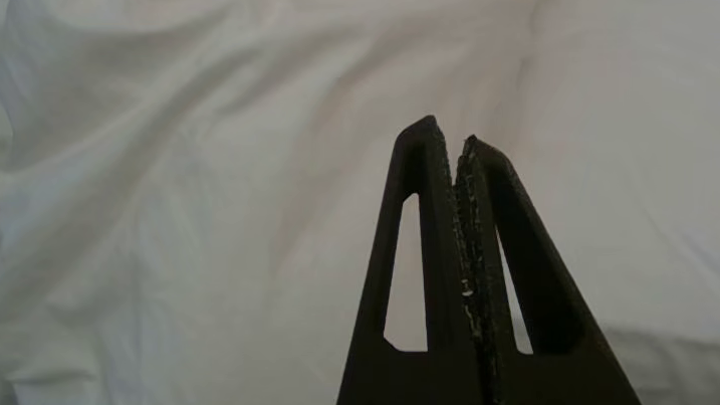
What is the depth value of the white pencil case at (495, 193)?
This photo doesn't show any white pencil case.
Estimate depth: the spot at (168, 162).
around 38.4 cm
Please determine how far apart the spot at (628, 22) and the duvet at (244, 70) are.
around 47.8 cm
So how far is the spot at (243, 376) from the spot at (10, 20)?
around 24.2 cm
